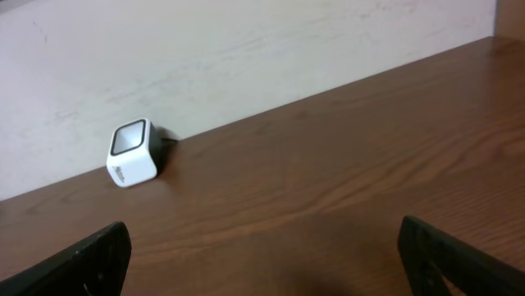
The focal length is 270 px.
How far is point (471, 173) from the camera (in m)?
0.286
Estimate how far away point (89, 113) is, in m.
0.568
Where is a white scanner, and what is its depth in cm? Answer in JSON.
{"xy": [131, 154], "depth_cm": 48.1}
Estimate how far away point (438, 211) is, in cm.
26.2
